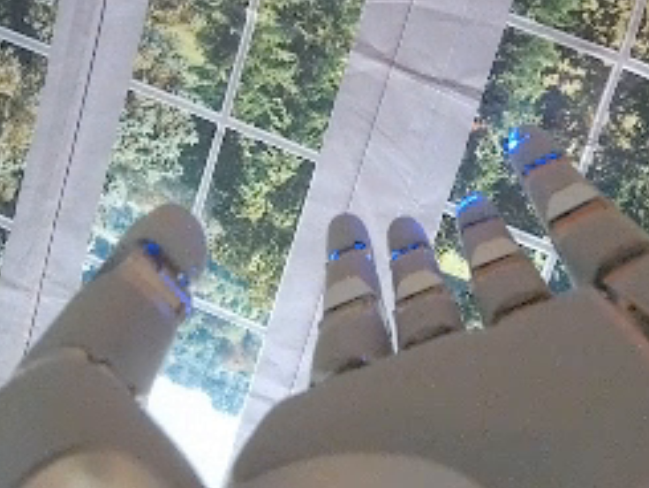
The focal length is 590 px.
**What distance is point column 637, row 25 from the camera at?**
About 56.4 centimetres.

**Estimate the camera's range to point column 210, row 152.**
69.0 centimetres from the camera.

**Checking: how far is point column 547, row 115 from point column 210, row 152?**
Roughly 37.5 centimetres.

